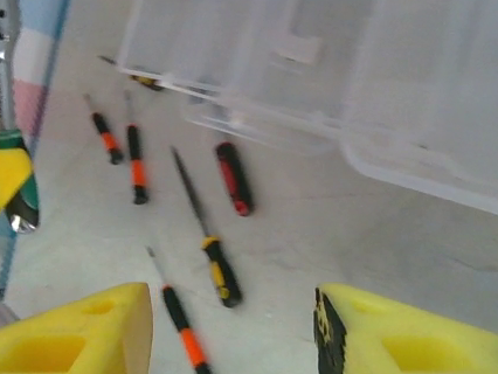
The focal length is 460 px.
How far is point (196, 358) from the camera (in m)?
0.375
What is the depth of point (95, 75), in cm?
62.5
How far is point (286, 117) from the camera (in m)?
0.368
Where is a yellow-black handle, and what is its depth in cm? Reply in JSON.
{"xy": [223, 277], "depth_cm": 36.5}
